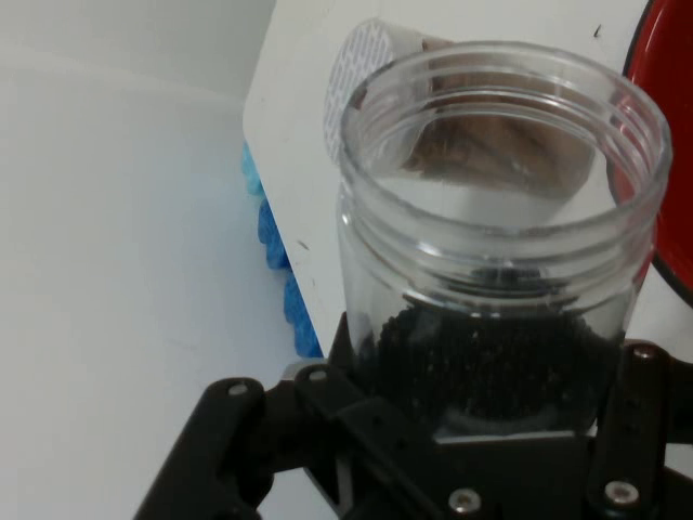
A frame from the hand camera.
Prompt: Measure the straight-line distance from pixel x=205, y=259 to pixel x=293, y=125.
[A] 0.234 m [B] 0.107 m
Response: [A]

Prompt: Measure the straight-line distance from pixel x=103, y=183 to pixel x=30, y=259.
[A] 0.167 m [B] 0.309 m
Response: [A]

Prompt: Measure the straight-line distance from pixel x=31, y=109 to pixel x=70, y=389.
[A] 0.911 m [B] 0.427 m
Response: [B]

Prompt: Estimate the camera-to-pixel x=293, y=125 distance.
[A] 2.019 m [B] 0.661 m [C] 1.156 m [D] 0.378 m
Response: [B]

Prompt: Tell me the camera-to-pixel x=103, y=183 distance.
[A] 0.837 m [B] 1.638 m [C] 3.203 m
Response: [A]

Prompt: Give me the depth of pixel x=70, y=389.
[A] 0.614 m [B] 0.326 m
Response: [A]

